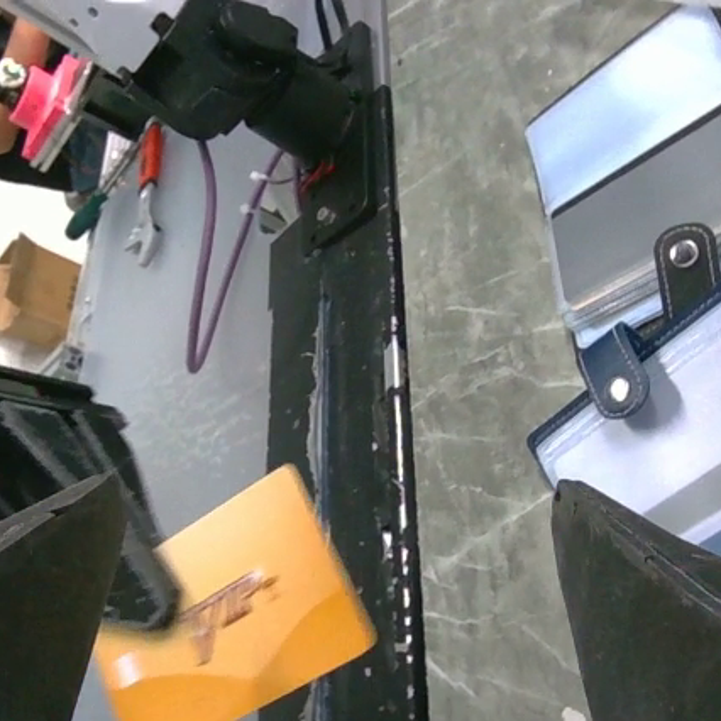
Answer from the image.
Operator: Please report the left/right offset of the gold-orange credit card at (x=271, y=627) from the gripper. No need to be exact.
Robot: Left by 2 centimetres.
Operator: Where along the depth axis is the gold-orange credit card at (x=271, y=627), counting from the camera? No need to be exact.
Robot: Approximately 20 centimetres.
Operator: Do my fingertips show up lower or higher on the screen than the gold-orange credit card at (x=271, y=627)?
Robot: Higher.
